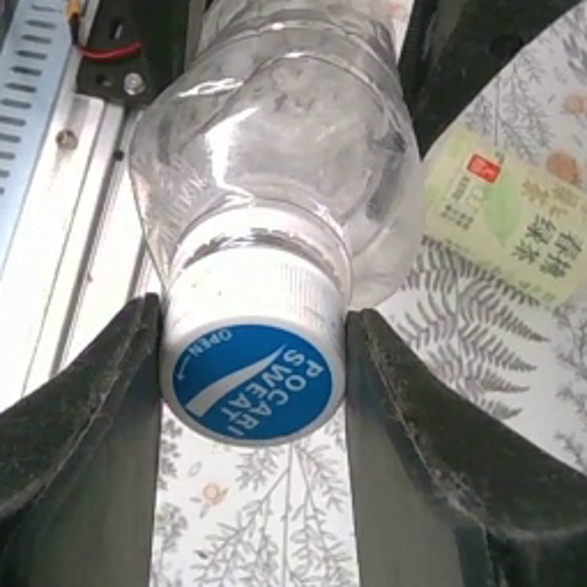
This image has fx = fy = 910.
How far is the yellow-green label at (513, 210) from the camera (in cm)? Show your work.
Actual size ≈ 6.1 cm
Opposite edges: (482, 269), (537, 168)
Apparent size = √((537 − 482)² + (269 − 168)²) = 115 px
Distance = focal length × actual size / apparent size = 910 × 6.1 / 115 = 48.3 cm
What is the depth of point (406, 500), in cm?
8.3
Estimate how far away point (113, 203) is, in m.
0.52
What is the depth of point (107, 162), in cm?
52.7
